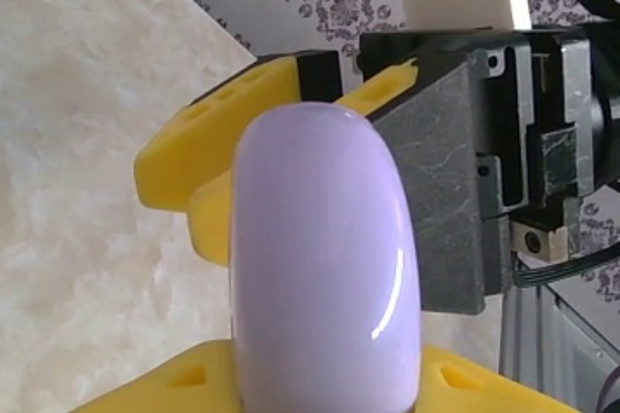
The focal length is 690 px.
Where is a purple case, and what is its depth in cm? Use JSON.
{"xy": [316, 271], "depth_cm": 6.8}
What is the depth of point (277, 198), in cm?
7.3
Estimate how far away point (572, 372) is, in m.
0.661
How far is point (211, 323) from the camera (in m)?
0.410
